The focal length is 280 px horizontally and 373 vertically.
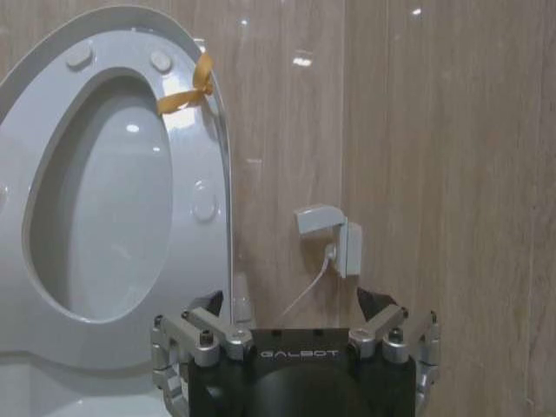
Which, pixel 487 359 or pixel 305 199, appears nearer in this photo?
pixel 487 359

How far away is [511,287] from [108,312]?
538 millimetres

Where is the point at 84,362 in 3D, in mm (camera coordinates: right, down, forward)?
(-289, 168, 404)

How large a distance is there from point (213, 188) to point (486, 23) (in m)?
0.388

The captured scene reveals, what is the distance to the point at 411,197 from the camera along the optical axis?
1.585 ft

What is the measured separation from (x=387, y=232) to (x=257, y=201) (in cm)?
33.9

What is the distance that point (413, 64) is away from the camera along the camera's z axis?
0.491 m

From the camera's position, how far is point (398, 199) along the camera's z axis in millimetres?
528

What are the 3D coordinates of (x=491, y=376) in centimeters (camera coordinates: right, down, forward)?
(23.8, 14.2, 31.5)

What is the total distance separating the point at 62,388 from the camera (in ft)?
1.367

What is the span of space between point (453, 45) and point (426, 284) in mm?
264

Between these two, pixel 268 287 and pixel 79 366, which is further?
pixel 268 287

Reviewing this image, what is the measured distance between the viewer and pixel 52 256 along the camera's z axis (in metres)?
0.422

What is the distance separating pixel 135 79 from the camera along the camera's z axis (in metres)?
0.481

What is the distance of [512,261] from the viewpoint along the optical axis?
0.294 meters

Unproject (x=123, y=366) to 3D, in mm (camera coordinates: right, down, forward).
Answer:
(-237, 175, 414)

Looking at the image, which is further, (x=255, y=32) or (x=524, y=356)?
(x=255, y=32)

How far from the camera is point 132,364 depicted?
41.7 cm

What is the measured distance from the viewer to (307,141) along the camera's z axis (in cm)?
77.8

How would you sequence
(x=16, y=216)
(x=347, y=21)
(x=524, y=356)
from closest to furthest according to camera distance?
(x=524, y=356)
(x=16, y=216)
(x=347, y=21)

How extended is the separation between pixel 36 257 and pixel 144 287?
15.1cm

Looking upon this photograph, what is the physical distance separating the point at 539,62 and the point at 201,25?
72.1cm

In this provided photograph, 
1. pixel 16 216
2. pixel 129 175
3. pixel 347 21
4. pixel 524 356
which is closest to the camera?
pixel 524 356
